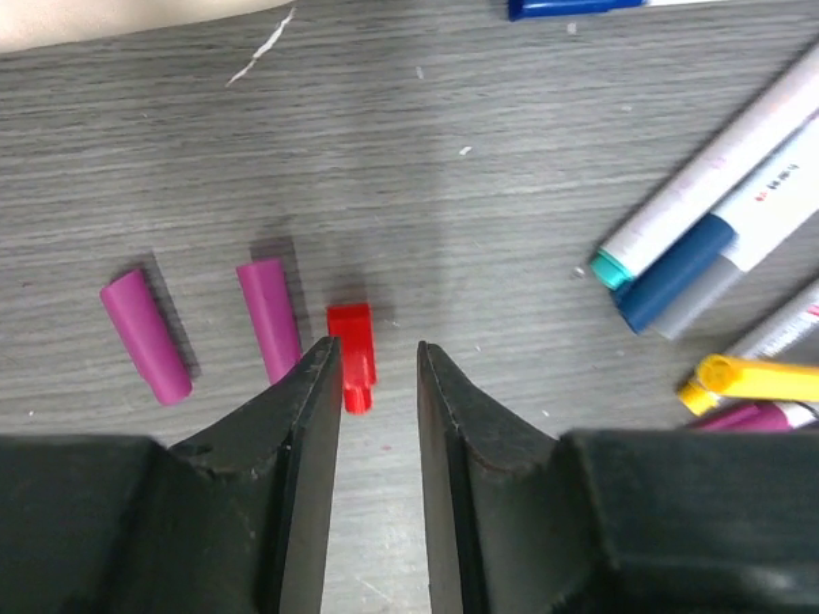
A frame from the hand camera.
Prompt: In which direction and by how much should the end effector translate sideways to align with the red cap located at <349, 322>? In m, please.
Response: left by 0.008

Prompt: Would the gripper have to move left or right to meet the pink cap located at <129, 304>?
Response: left

